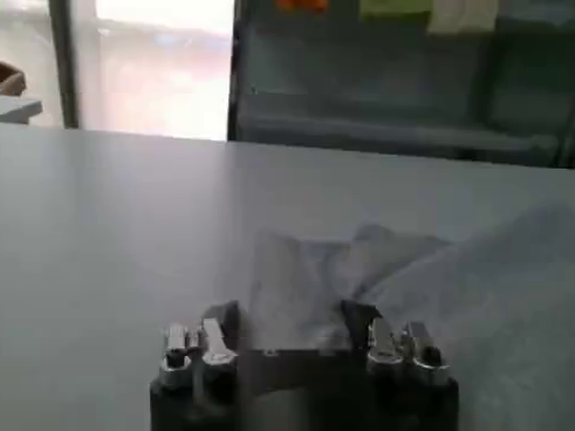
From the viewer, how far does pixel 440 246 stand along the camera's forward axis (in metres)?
0.328

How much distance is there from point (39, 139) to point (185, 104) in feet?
3.868

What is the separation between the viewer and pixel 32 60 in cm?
152.9

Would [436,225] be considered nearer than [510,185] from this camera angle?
Yes

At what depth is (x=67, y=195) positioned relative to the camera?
344 millimetres

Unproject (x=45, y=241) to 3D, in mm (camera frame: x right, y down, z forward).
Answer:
(-175, 19, 269)

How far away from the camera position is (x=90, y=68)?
153.9 cm

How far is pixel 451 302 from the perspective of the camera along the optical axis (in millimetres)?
254

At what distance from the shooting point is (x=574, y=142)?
3.689 ft

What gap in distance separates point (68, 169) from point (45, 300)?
0.236 metres

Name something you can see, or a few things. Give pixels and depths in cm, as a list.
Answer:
- pale fabric [454,293]: 26.3 cm

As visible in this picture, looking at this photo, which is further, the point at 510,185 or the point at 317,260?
the point at 510,185

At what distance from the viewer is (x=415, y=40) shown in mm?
1406

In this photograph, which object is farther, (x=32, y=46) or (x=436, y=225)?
(x=32, y=46)

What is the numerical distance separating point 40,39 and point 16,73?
0.942 feet

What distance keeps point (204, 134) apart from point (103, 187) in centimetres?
133.5

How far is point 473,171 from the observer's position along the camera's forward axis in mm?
581

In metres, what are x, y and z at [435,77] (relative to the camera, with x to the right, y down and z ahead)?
(0.549, -0.513, 1.471)
